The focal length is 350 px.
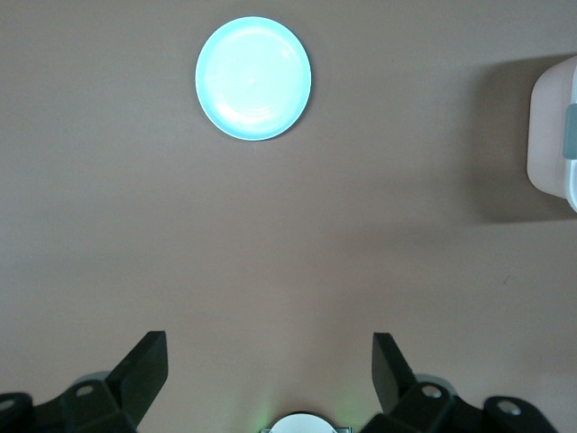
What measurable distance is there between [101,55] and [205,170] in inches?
9.88

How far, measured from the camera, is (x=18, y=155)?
2.033 feet

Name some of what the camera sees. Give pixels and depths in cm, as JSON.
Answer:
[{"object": "blue plate", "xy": [253, 78], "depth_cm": 56.0}]

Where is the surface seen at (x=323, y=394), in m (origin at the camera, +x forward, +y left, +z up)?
(0.683, -0.063, -0.342)

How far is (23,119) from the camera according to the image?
0.60 metres

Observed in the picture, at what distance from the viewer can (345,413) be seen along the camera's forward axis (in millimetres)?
689

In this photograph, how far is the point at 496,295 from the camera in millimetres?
617

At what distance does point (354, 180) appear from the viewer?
59.0cm

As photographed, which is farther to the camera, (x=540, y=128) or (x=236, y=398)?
(x=236, y=398)

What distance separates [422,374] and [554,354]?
0.24 m

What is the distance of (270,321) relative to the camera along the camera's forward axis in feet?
2.15

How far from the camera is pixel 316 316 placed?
0.65 meters

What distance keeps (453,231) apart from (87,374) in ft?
2.51

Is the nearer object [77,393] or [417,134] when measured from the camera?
[77,393]

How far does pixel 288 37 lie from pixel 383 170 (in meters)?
0.26

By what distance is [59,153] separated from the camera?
0.61 meters

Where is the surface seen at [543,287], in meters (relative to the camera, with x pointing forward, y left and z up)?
(0.608, -0.442, -0.118)

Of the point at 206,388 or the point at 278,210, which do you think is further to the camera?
the point at 206,388
